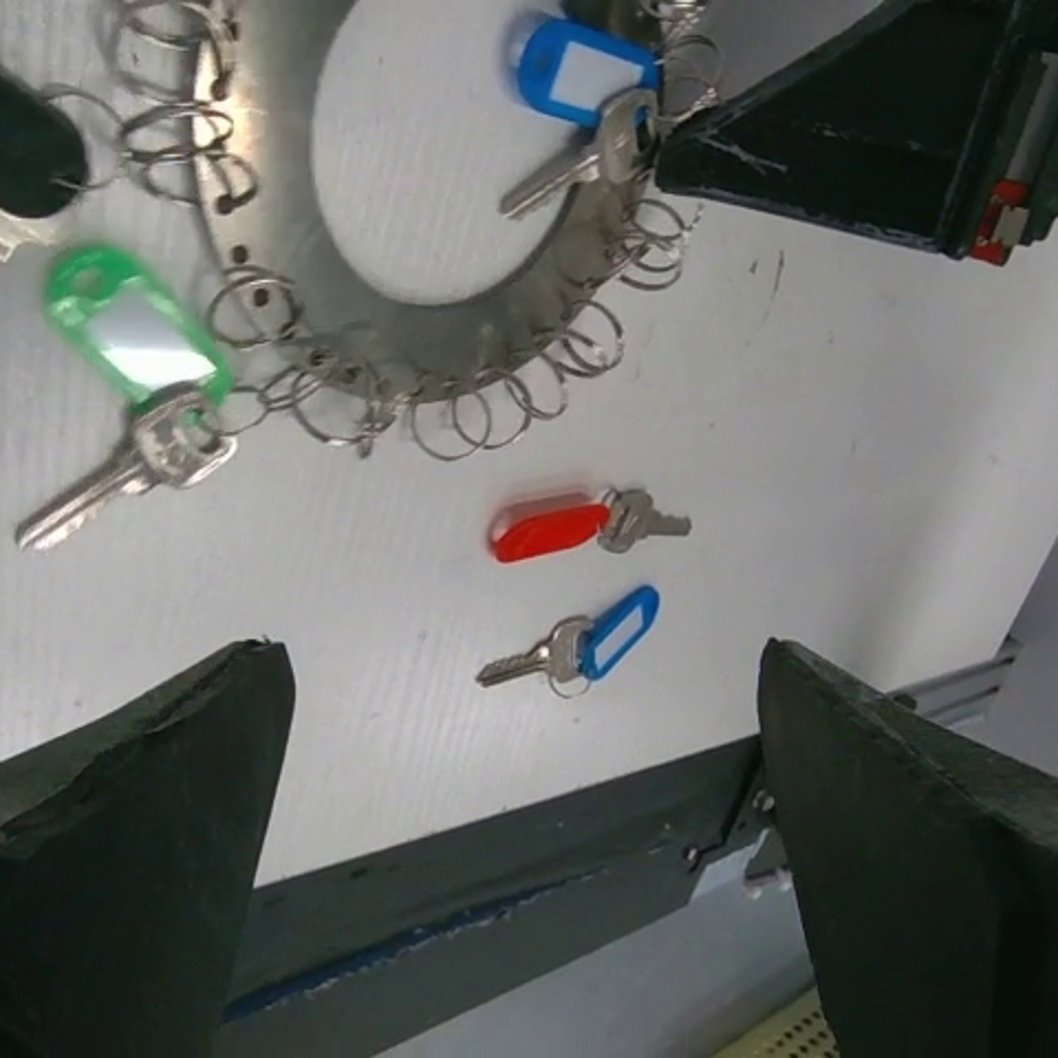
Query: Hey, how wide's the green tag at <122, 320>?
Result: 22 mm
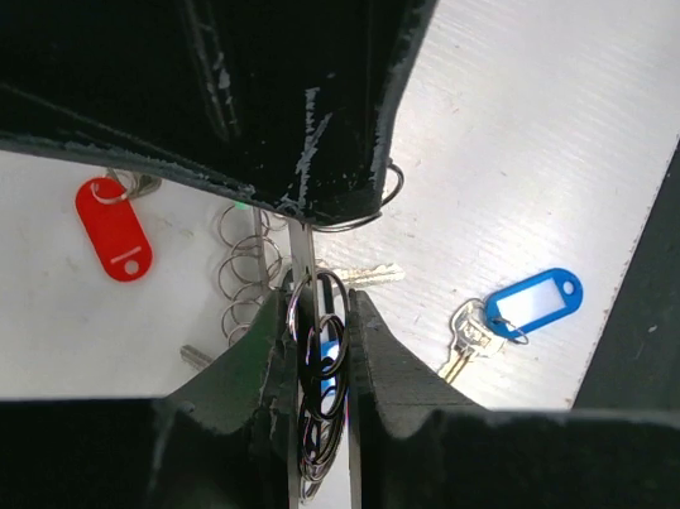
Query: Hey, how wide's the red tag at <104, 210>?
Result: 24 mm
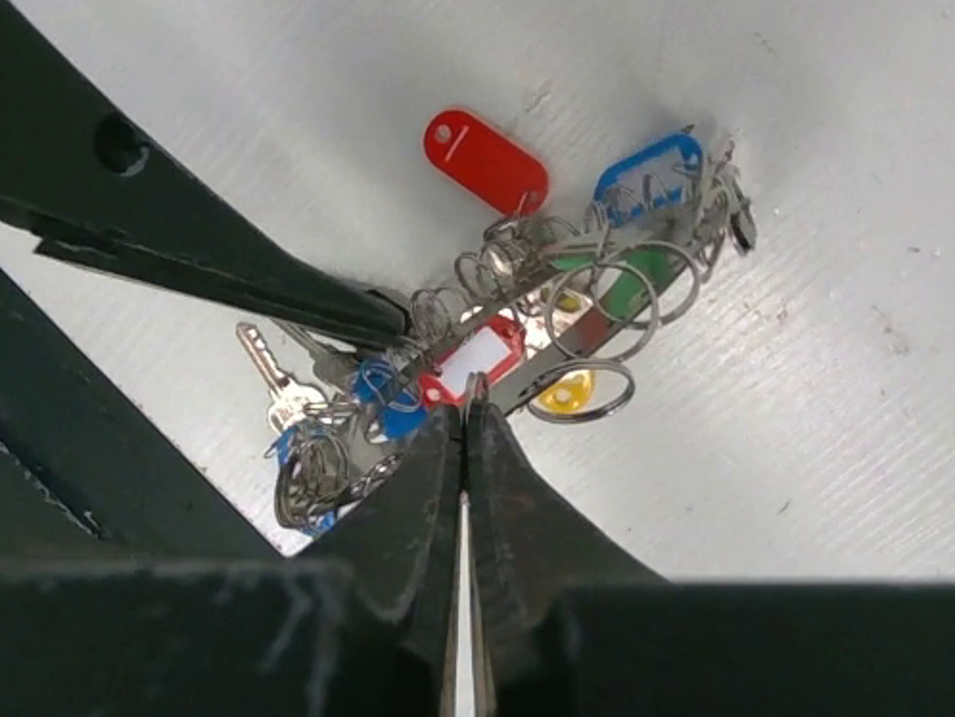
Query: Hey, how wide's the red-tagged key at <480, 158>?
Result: 22 mm
